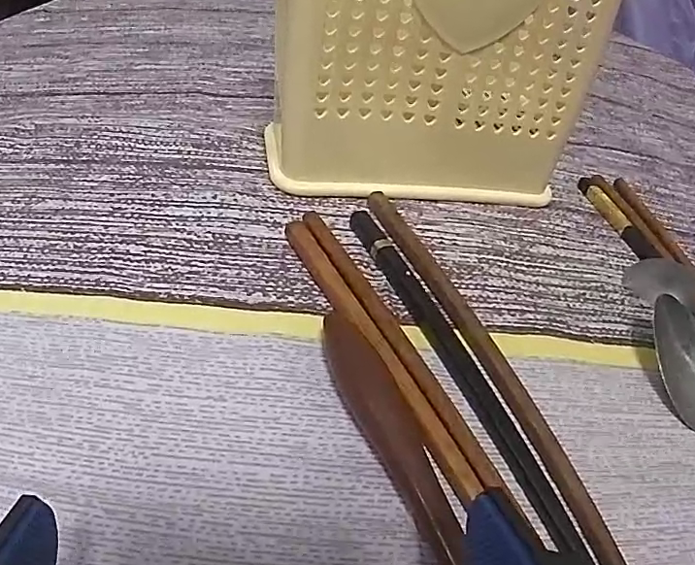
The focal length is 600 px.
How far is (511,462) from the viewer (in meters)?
0.16

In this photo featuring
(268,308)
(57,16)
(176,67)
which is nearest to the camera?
(268,308)

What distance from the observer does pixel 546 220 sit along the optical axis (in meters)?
0.26

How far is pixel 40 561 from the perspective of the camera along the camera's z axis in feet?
0.30

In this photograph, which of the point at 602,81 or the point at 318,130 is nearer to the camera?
the point at 318,130

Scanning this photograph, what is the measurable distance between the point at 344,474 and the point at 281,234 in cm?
10.4

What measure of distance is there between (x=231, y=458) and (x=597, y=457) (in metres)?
0.11

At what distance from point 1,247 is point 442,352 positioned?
0.17 m

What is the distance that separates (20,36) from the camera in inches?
14.49

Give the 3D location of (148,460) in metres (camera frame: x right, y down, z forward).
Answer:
(-0.053, 0.048, 0.148)

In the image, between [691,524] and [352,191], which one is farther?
[352,191]

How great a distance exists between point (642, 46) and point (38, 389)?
0.64 m

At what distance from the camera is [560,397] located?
187 mm

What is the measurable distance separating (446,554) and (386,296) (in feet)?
0.32

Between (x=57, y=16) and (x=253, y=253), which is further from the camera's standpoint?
(x=57, y=16)

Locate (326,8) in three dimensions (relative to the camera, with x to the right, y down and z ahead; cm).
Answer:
(-0.5, -9.7, 19.5)

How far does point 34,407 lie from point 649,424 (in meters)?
0.20

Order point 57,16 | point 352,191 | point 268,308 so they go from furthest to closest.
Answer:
point 57,16, point 352,191, point 268,308

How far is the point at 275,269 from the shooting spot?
0.21 meters

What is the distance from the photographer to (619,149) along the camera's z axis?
0.34 m

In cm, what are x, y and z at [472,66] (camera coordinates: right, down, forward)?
(5.0, -8.4, 22.0)

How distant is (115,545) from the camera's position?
128 millimetres

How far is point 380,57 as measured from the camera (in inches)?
8.38
